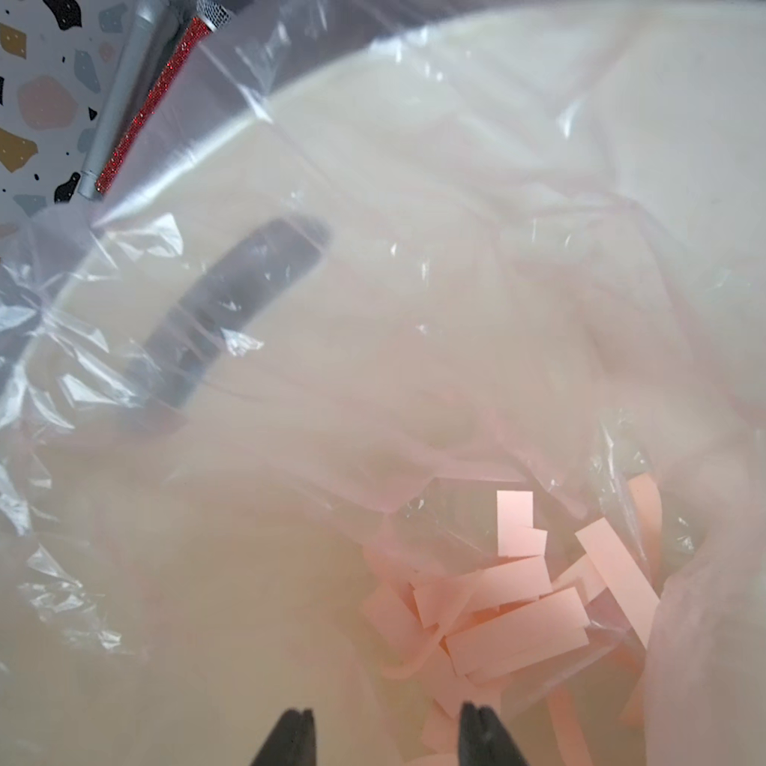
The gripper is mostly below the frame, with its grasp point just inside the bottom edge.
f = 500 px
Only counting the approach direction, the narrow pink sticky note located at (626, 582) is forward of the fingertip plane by 148 millimeters.
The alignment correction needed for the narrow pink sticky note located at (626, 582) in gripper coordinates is 125 millimeters to the right and 93 millimeters down.
